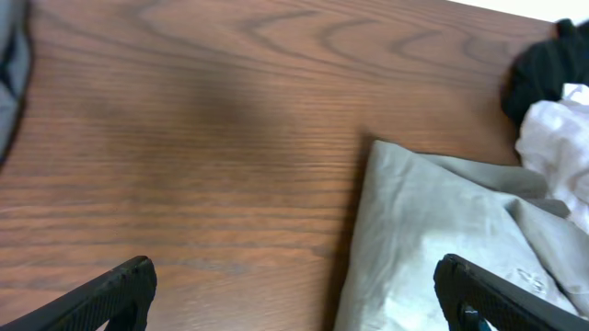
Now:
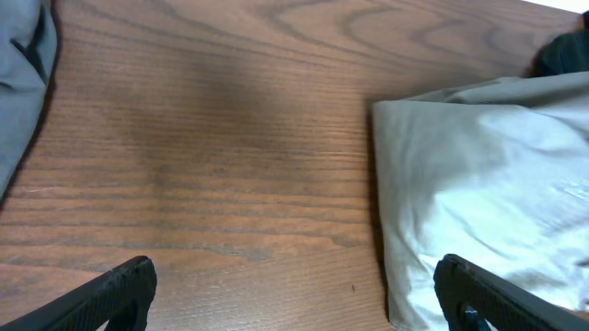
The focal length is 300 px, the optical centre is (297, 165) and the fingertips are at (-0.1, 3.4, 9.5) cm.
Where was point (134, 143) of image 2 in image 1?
[109, 160]
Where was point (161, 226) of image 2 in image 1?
[137, 243]
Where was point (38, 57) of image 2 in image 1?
[8, 75]
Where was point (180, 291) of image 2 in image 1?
[158, 308]
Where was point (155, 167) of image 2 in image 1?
[131, 183]
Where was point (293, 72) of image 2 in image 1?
[272, 85]
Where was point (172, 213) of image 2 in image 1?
[148, 229]
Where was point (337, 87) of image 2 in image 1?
[316, 99]
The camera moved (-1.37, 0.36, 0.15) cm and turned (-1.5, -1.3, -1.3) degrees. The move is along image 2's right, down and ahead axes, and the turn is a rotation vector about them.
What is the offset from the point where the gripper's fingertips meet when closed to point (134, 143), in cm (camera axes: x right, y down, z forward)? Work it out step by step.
Same point in image 1: (109, 160)
Lens distortion: small
Without the rotation = (109, 160) rotated by (1.5, 1.3, 1.3) degrees = (118, 148)
Shift in x = 118 − 134 = -16 px
Pixels from centre = 118 − 297 = -179 px
Depth = (focal length × move right − pixels from centre × move ahead) ÷ shift = (300 × (-1.37) − (-179) × 0.15) ÷ (-16) = (-411 − (-26.85)) ÷ (-16) = -384.15 ÷ (-16) = 24.0 cm
Right of the camera = (x − centre x) × depth ÷ focal length = (134 − 297) × 24.0 ÷ 300 = -13.0 cm
Down from the camera = (y − centre y) × depth ÷ focal length = (143 − 165) × 24.0 ÷ 300 = -1.8 cm
Offset = (right, down, depth) − fingertips = (-13.0, -1.8, 24.0) − (-0.1, 3.4, 9.5) = (-12.9, -5.2, 14.5) cm
Between the fingers? no
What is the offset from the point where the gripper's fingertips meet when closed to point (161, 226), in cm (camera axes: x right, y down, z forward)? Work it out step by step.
Same point in image 1: (137, 243)
Lens distortion: small
Without the rotation = (137, 243) rotated by (1.5, 1.3, 1.3) degrees = (145, 230)
Shift in x = 145 − 161 = -16 px
Pixels from centre = 145 − 297 = -152 px
Depth = (focal length × move right − pixels from centre × move ahead) ÷ shift = (300 × (-1.37) − (-152) × 0.15) ÷ (-16) = (-411 − (-22.8)) ÷ (-16) = -388.2 ÷ (-16) = 24.3 cm
Right of the camera = (x − centre x) × depth ÷ focal length = (161 − 297) × 24.3 ÷ 300 = -11.0 cm
Down from the camera = (y − centre y) × depth ÷ focal length = (226 − 165) × 24.3 ÷ 300 = 4.9 cm
Offset = (right, down, depth) − fingertips = (-11.0, 4.9, 24.3) − (-0.1, 3.4, 9.5) = (-10.9, 1.5, 14.8) cm
Between the fingers? no
